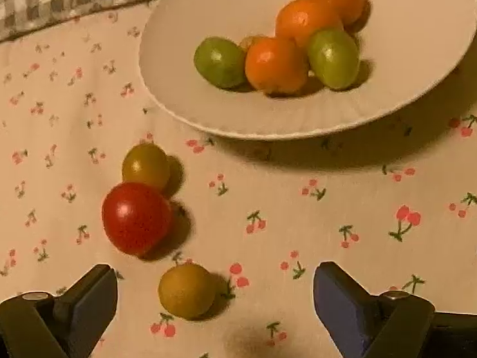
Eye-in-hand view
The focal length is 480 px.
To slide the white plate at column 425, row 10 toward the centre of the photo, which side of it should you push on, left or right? right
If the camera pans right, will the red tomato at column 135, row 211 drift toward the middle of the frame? no
